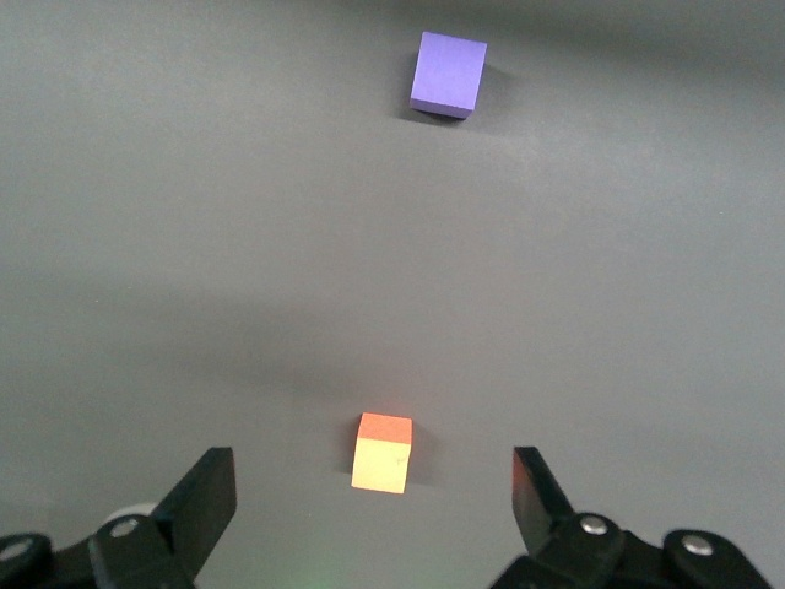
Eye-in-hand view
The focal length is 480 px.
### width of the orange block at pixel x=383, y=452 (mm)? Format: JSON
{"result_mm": 61}

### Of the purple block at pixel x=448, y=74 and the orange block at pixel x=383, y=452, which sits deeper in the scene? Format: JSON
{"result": "orange block"}

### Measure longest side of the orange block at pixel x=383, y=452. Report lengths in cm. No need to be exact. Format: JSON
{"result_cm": 9}

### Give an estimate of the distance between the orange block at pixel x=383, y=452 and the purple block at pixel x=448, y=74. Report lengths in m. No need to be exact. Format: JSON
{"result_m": 0.39}

